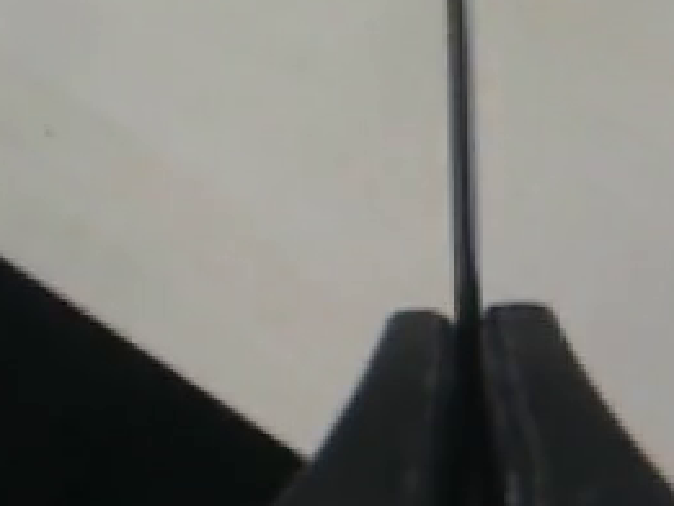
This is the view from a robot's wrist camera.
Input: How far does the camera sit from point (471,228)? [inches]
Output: 10.1
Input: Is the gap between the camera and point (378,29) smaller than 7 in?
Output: No.
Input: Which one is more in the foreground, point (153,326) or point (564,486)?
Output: point (564,486)
